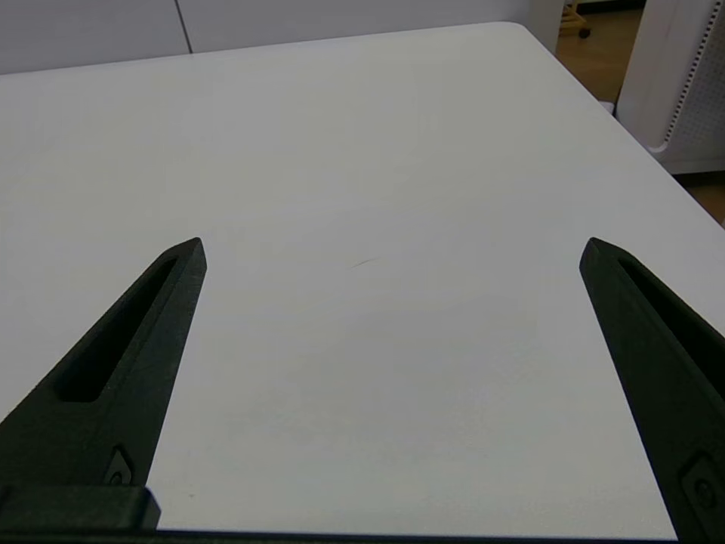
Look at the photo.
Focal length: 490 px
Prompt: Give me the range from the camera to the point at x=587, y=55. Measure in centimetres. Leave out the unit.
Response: 217.2

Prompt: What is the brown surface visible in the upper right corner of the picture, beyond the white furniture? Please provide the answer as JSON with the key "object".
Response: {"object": "floor"}

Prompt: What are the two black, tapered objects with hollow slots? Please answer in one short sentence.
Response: They are the fingers of a gripper.

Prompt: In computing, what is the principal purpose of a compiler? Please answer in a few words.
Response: Translating source code into machine code

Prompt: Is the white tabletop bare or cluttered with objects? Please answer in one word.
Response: Bare

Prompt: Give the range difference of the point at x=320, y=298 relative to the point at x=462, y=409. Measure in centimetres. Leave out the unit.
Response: 5.8

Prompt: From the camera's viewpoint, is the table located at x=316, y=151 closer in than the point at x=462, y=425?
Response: No.

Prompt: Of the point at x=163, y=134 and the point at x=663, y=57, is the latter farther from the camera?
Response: Yes.

